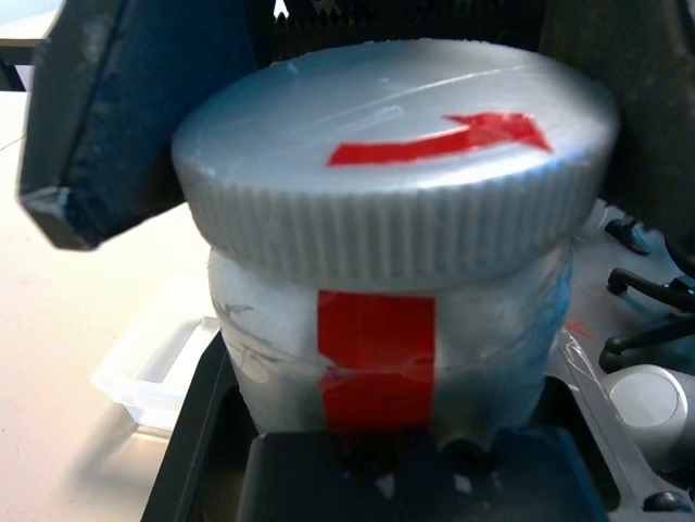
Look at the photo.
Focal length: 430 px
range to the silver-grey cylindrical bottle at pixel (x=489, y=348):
0.060 m.
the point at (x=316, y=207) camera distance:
0.047 m.
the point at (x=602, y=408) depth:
0.076 m.
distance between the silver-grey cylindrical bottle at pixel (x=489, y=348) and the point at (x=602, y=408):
0.033 m.
